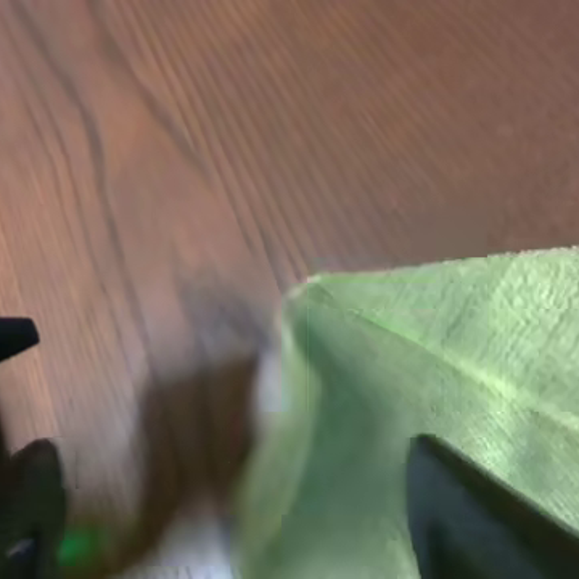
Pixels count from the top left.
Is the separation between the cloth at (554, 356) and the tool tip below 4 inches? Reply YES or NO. NO.
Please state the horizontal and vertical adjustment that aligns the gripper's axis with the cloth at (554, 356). 4.5 inches right, then 1.0 inches down.
